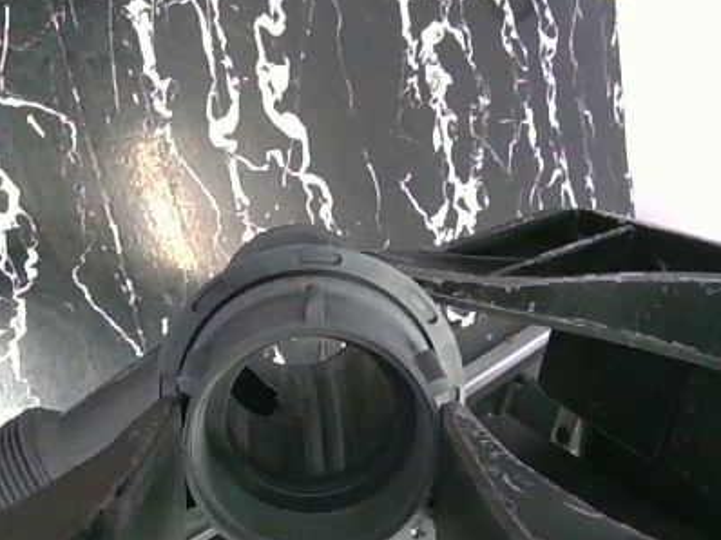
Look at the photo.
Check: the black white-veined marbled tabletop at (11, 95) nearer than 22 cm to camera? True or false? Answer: False.
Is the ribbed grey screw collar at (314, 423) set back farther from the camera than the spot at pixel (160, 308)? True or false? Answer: False.
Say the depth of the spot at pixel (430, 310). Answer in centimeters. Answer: 15.0
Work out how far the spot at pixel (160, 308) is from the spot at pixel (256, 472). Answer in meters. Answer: 0.224
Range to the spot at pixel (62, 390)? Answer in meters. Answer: 0.324
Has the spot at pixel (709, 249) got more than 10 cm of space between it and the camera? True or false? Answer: True.
